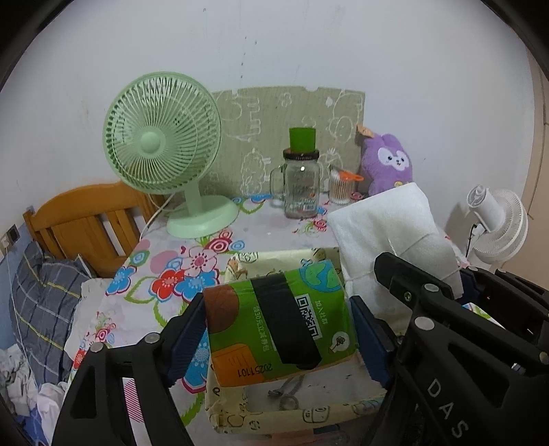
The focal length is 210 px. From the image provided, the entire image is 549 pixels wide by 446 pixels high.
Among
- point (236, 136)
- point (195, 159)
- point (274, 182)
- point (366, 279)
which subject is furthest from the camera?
point (274, 182)

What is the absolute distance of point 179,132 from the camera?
257mm

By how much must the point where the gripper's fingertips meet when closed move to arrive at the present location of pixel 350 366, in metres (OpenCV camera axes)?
(0.079, 0.100, 0.056)

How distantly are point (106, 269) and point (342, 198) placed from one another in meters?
0.897

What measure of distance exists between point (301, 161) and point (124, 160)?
322 mm

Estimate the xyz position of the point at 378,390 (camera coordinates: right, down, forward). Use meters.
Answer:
(0.105, 0.155, 0.157)

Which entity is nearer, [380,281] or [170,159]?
[380,281]

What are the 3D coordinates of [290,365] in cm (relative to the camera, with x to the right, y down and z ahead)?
(0.6, 5.7, 8.4)

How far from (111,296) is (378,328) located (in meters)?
0.392

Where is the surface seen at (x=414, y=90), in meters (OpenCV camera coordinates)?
(0.379, -0.413, 0.375)

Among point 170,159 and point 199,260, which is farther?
point 199,260

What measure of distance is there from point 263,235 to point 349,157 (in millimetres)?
320

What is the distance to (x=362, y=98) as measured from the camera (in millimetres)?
410

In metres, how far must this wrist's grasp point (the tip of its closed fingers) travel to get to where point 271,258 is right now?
0.075

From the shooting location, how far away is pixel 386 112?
1.400ft

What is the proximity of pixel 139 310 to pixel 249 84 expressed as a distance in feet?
1.666

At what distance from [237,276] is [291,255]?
0.056 meters

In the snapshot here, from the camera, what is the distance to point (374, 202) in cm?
12.0

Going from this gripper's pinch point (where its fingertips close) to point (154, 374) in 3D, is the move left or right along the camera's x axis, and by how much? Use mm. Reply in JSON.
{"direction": "left", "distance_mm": 39}

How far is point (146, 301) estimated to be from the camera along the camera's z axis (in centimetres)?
27.3

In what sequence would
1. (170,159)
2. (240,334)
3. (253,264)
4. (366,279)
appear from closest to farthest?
1. (240,334)
2. (366,279)
3. (253,264)
4. (170,159)

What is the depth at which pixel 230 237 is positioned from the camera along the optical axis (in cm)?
40.2

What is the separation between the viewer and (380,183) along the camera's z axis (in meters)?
0.425

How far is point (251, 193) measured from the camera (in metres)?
0.558

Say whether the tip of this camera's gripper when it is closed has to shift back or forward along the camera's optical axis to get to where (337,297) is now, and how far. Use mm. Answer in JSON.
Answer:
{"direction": "back", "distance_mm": 31}

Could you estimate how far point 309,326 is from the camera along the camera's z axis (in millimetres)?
92

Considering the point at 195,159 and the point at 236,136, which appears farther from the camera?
the point at 236,136
